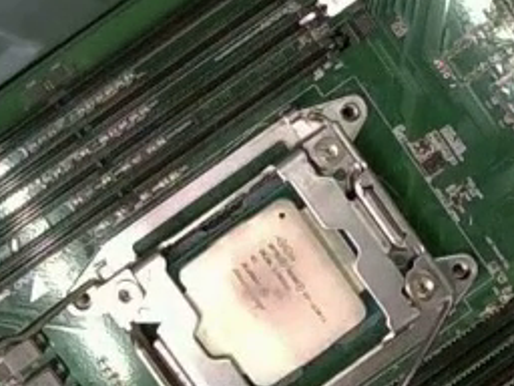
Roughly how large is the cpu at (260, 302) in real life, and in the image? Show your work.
Physical size ≈ 4.4 cm
Edge pixels: (203, 345), (329, 252)
Apparent size = √((329 - 203)² + (345 - 252)²) = 157 px
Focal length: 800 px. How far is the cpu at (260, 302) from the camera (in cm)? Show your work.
Distance from the camera = focal length × physical size / apparent size = 800 × 4.4 / 157 = 22.4 cm
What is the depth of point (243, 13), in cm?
22.5
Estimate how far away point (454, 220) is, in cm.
22.9
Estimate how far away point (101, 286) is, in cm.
22.5
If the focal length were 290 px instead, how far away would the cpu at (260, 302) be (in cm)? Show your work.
Distance from the camera = focal length × physical size / apparent size = 290 × 4.4 / 157 = 8.1 cm
